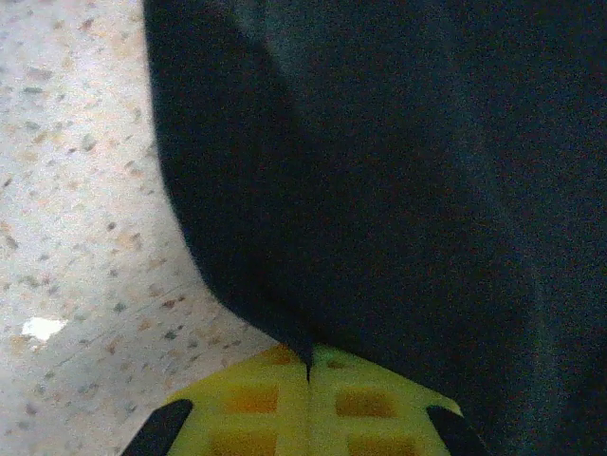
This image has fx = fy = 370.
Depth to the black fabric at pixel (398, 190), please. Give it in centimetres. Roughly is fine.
about 10 centimetres
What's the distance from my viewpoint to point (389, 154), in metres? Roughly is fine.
about 0.10 metres
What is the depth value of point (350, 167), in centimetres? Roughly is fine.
about 10 centimetres
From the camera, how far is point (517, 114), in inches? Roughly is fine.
about 4 inches
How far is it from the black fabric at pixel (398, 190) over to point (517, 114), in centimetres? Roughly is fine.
about 5 centimetres
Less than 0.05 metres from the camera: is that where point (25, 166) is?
no
